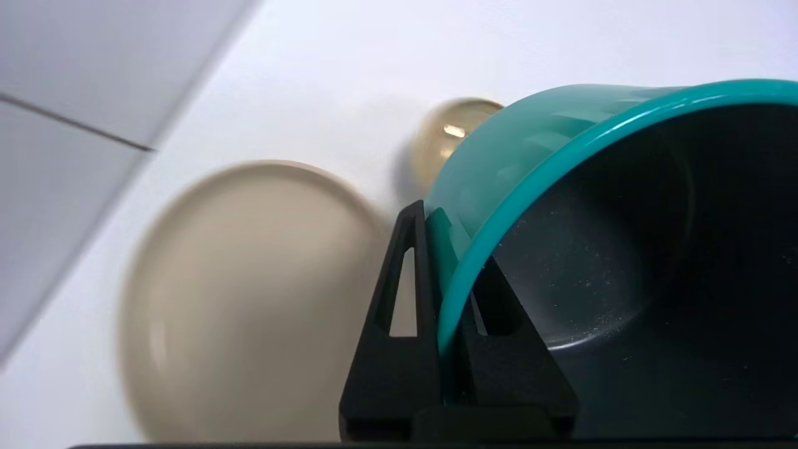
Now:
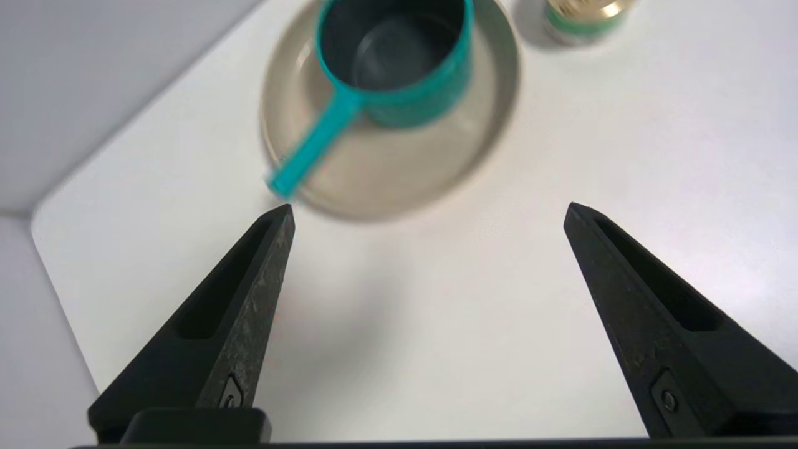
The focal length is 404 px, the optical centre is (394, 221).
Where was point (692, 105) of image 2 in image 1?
hidden
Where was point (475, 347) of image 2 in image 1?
out of view
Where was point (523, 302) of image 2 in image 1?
out of view
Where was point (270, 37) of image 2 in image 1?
[132, 256]
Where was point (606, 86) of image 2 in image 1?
hidden
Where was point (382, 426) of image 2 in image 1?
out of view
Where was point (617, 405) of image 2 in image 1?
out of view
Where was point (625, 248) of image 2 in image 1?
on the gripper
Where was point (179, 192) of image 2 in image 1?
out of view
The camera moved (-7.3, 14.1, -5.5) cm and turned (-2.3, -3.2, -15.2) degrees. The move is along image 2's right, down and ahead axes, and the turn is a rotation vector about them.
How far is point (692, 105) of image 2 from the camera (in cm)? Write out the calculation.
In image 1: hidden, so can't triangulate
Estimated depth ≈ 28.7 cm
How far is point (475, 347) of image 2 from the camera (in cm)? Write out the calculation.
In image 1: out of view, so can't triangulate
Estimated depth ≈ 29.8 cm
